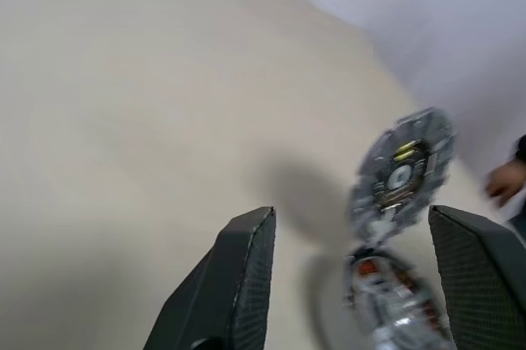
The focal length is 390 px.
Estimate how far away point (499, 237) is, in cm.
7.6
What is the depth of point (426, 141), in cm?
23.5
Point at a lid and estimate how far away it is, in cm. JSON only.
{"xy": [403, 168], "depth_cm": 23.3}
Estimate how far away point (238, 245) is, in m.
0.075
